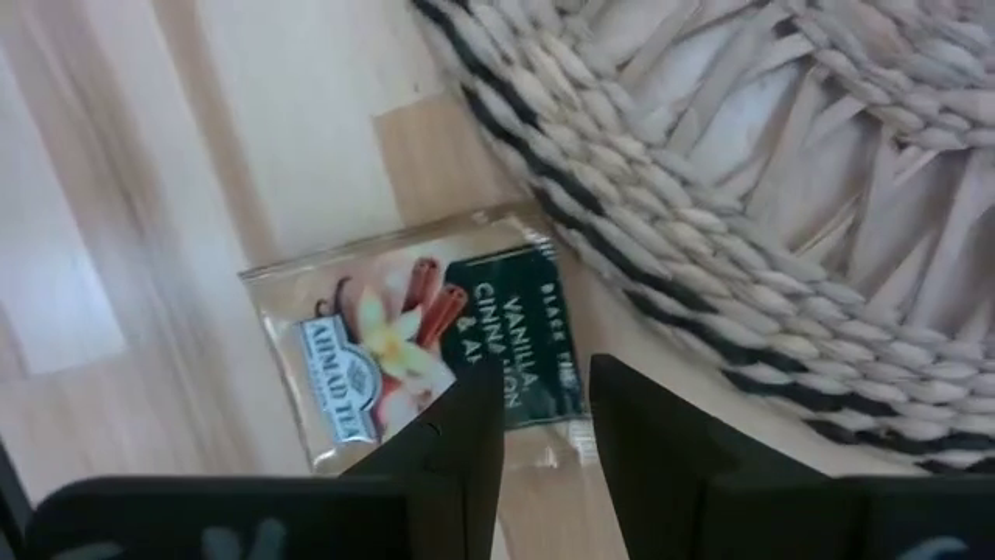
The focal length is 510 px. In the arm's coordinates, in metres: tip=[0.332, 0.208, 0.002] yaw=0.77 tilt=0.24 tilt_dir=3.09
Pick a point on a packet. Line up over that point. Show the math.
Packet: at (432, 297)
Spot straight below the gripper: (552, 348)
Offset right in the picture: about -0.029 m
Offset up in the picture: about 0.012 m
Picture right, in the arm's axes = (cos(yaw), sin(yaw)) = (cos(0.77), sin(0.77)) = (0.718, 0.696)
Picture up, in the arm's axes = (-sin(yaw), cos(yaw)) = (-0.696, 0.718)
Move = offset right * picture right + offset up * picture up = -0.029 * (0.718, 0.696) + 0.012 * (-0.696, 0.718) = (-0.029, -0.012) m
Target = tip + move = (0.332, 0.208) + (-0.029, -0.012) = (0.303, 0.196) m
Distance to move = sqrt((-0.029)^2 + (-0.012)^2) = 0.031 m
Already lined up (within 0.02 m)? 0.031 >= 0.02, so no
